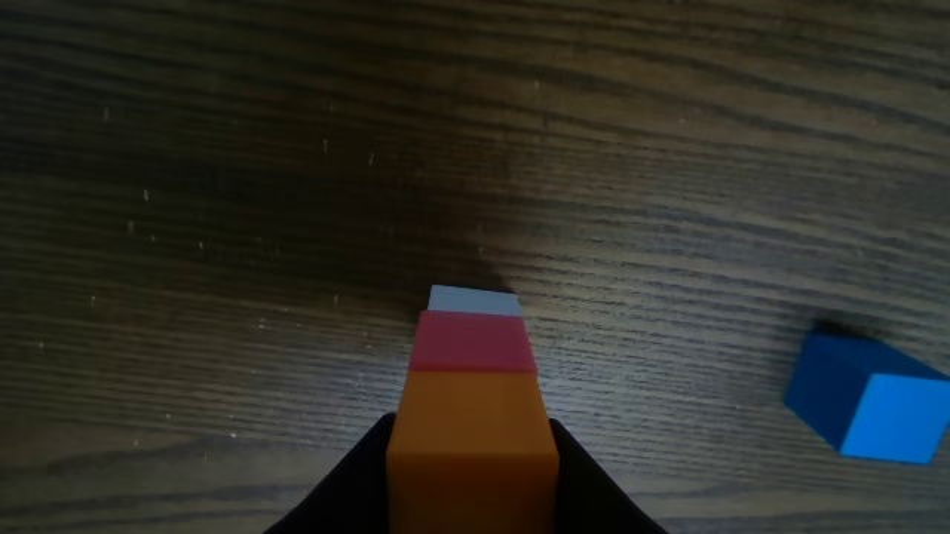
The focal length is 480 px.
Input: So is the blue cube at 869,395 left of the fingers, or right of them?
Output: The side of the gripper that the blue cube at 869,395 is on is the right.
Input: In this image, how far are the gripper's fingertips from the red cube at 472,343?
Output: From the end effector fingertips to the red cube at 472,343 it is 0.8 inches.
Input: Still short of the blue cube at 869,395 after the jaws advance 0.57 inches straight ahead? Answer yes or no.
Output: Yes
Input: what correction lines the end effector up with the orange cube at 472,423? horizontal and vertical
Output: The end effector points straight at the orange cube at 472,423 after shifting 0.1 inches right and 0.6 inches up.
